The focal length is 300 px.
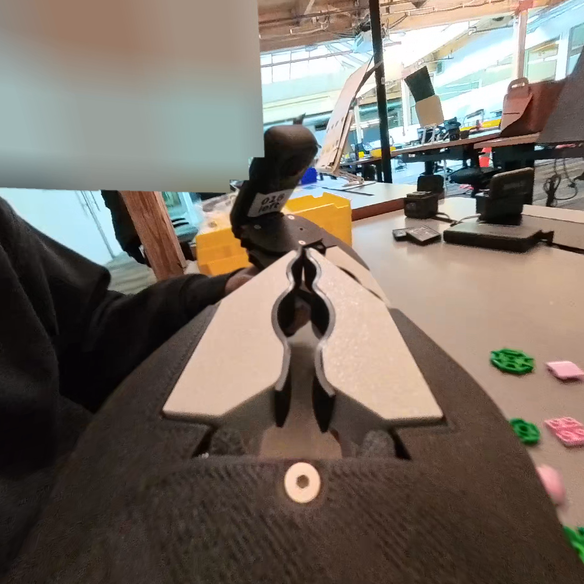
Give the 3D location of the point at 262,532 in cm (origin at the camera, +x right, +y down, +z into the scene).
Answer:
(-0.4, 3.6, 4.7)

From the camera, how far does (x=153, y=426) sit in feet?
0.213

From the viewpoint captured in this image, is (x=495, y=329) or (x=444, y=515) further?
(x=495, y=329)

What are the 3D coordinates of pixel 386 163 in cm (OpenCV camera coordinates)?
(52.9, -72.4, 159.9)

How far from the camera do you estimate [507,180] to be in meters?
0.518

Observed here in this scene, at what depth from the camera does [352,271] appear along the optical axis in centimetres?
24.5

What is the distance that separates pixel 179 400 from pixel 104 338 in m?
0.323

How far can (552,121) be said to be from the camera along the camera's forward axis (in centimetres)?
34.4

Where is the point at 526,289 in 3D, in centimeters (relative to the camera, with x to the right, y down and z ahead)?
(26.7, -0.4, 32.7)

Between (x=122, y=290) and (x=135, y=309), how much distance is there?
3.270 meters

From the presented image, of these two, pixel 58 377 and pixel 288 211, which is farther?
pixel 288 211

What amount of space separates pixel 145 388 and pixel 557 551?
81mm

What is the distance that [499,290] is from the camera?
339 mm

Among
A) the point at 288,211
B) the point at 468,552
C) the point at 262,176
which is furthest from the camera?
the point at 288,211

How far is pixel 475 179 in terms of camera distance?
249.4cm

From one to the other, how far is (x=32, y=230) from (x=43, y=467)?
8.92 inches

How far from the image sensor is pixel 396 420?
6.4 centimetres

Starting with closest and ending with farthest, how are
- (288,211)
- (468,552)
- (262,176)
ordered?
(468,552)
(262,176)
(288,211)

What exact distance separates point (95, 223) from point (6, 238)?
4987 millimetres

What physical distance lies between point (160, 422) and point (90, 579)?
2.5 cm

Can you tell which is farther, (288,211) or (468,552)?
(288,211)

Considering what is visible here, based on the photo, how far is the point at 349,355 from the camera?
7.9cm

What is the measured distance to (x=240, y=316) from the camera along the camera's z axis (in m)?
0.092
